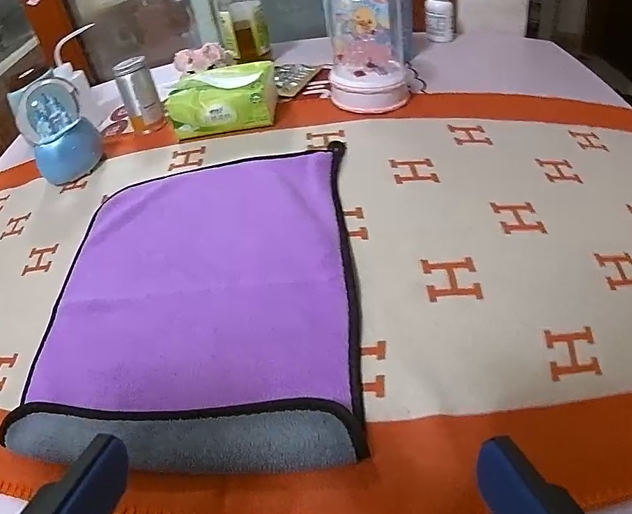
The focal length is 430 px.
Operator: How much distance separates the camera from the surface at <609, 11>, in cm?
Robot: Approx. 223.1 cm
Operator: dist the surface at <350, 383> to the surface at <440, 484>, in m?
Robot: Approx. 0.095 m
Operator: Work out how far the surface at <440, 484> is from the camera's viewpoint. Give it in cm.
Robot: Approx. 23.4 cm
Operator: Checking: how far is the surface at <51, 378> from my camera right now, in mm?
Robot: Approx. 313 mm
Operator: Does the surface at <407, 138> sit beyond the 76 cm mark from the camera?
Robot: Nope
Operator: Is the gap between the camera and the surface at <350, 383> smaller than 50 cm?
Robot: Yep
